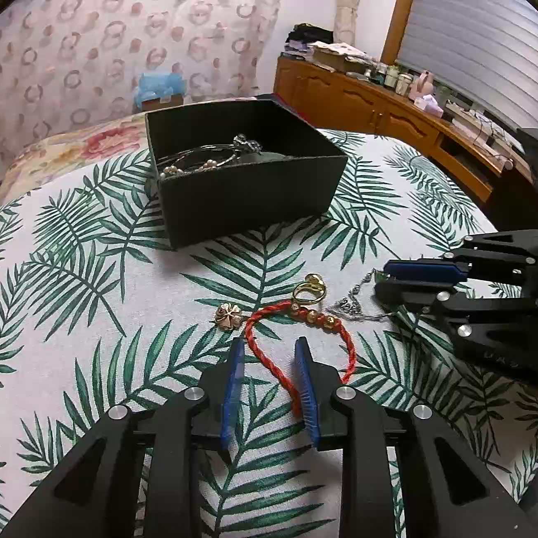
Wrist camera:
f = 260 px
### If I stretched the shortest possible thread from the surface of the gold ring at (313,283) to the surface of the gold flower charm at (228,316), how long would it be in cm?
3.2

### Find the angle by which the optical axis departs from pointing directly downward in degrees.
37

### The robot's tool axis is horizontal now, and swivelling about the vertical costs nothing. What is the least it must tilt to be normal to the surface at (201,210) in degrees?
1

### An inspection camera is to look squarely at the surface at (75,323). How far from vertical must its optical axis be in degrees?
0

